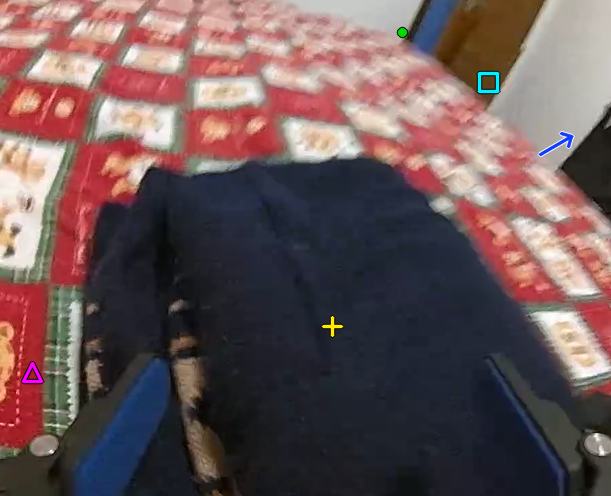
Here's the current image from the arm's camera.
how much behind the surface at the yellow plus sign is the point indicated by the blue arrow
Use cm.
195.6 cm
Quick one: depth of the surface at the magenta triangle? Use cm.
15.8 cm
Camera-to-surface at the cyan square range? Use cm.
228.4 cm
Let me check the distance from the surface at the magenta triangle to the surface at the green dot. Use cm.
256.4 cm
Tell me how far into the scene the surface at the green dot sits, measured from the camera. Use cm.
221.5 cm
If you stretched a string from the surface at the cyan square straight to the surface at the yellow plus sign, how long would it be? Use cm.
263.5 cm
